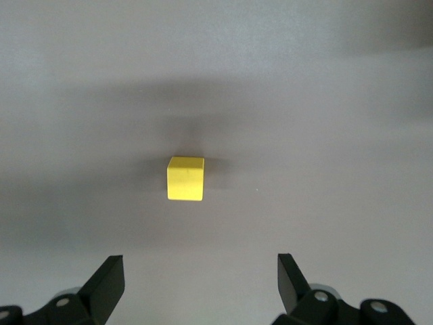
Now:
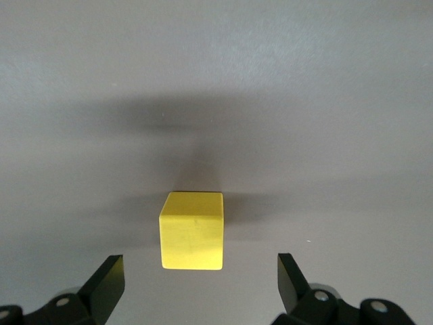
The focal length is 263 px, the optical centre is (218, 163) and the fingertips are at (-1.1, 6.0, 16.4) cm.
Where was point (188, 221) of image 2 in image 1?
[183, 170]
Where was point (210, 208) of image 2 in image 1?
[195, 164]
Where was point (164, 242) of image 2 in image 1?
[169, 183]
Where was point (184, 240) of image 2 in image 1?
[181, 182]
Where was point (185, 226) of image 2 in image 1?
[182, 173]
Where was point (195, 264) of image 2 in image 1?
[186, 197]
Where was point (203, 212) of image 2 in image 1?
[192, 165]
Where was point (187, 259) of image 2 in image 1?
[182, 194]
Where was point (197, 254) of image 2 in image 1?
[188, 192]
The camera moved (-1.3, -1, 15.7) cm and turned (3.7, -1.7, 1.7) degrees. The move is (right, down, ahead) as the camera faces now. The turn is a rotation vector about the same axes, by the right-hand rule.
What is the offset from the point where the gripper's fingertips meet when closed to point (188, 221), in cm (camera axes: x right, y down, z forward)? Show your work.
Match in image 1: (183, 170)
Lens distortion: small
With the camera's turn undone = (183, 170) rotated by (-3.7, 1.7, -1.7) degrees = (191, 188)
Disparity in y = 188 - 221 = -33 px
Pixels from centre = 188 - 163 = 25 px
Depth = (focal length * move down - pixels from centre * move ahead) / disparity = (263 * (-1) - 25 * 15.7) / (-33) = (-263 - 392.5) / (-33) = -655.5 / (-33) = 19.9 cm
Right of the camera = (x - centre x) * depth / focal length = (188 - 218) * 19.9 / 263 = -2.3 cm
Down from the camera = (y - centre y) * depth / focal length = (221 - 163) * 19.9 / 263 = 4.4 cm
From the fingertips = (right, down, depth) - fingertips = (-2.3, 4.4, 19.9) - (-1.1, 6.0, 16.4) = (-1.2, -1.6, 3.5) cm
Between the fingers? no
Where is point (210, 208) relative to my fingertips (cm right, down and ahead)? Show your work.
Match in image 1: (195, 164)
Lens distortion: small, but the point shifts too little to triangulate reliably
Estimated depth ~ 21.3 cm
Right of the camera = (x - centre x) * depth / focal length = (210 - 218) * 21.3 / 263 = -0.6 cm
Down from the camera = (y - centre y) * depth / focal length = (208 - 163) * 21.3 / 263 = 3.6 cm
From the fingertips = (right, down, depth) - fingertips = (-0.6, 3.6, 21.3) - (-1.1, 6.0, 16.4) = (0.5, -2.4, 4.9) cm
Between the fingers? no
